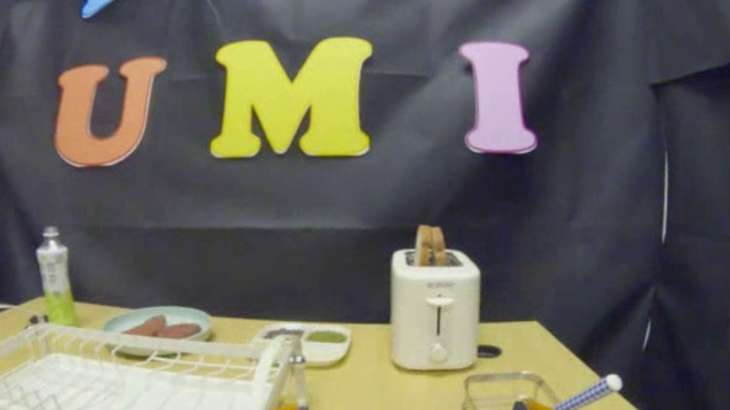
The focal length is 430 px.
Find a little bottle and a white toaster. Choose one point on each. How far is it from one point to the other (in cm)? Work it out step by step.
Little bottle: at (55, 256), depth ≈ 55.8 cm
White toaster: at (437, 289), depth ≈ 58.2 cm
Difference in the image plane ≈ 66.1 cm
Depth difference = 58.2 - 55.8 = 2.4 cm
Straight-line distance = √(difference in the image plane² + depth difference²) = √(66.1² + 2.4²) = 66.1 cm
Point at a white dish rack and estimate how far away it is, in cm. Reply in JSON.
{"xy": [109, 401], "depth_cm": 37.5}
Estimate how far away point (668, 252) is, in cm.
96.1
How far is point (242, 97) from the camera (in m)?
0.863
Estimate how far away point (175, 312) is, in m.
0.759
